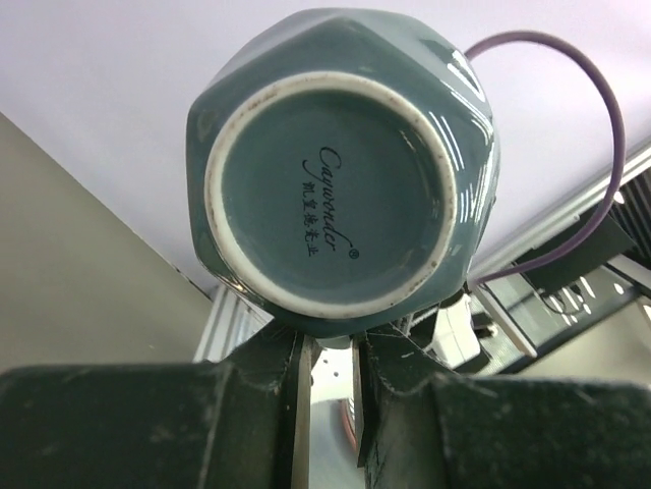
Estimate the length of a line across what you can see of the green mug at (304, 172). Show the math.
Actual size ≈ 6.0 cm
Edges: (187, 172), (497, 172)
Size in the image = 497 - 187 = 310 px
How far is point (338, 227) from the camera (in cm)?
7.5
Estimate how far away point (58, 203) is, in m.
0.522
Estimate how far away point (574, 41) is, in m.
0.625
